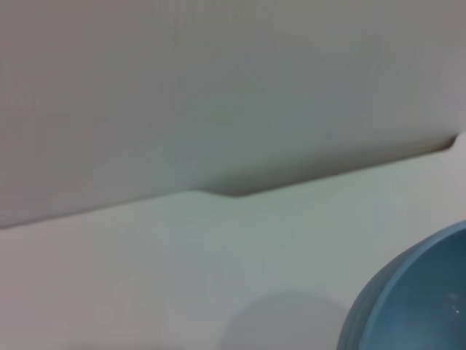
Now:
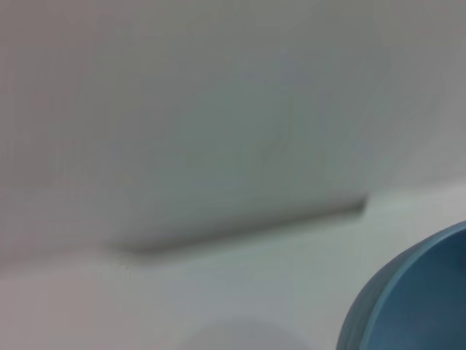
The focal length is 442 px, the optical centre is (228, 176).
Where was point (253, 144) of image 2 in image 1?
[341, 71]
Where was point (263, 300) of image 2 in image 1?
[350, 224]
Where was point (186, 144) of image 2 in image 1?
[275, 73]
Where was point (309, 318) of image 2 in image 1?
[397, 240]
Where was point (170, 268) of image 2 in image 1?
[260, 194]
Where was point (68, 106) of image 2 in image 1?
[169, 39]
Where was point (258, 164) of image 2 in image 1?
[345, 92]
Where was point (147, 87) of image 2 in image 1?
[239, 16]
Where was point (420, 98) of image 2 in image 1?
out of view
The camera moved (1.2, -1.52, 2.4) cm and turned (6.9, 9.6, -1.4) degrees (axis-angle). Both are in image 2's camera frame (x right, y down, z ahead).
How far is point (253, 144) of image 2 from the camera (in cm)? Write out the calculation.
Same point in image 1: (341, 71)
Lens distortion: small
Without the rotation = (341, 71) rotated by (-6.9, -9.6, 1.4) degrees = (265, 130)
Parallax in y = 130 - 144 = -14 px
Pixels from centre = 130 - 176 = -46 px
Depth = (focal length × move down - pixels from centre × move ahead) / parallax = (442 × (-1.52) - (-46) × 2.4) / (-14) = (-671.84 - (-110.4)) / (-14) = -561.44 / (-14) = 40.1 cm
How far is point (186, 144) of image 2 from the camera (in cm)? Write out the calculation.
Same point in image 1: (275, 73)
Lens distortion: small
Without the rotation = (275, 73) rotated by (-6.9, -9.6, 1.4) degrees = (202, 129)
Parallax in x = 202 - 186 = 16 px
Pixels from centre = 202 - 228 = -26 px
Depth = (focal length × move right - pixels from centre × move ahead) / parallax = (442 × 1.2 - (-26) × 2.4) / 16 = (530.4 - (-62.4)) / 16 = 592.8 / 16 = 37.0 cm
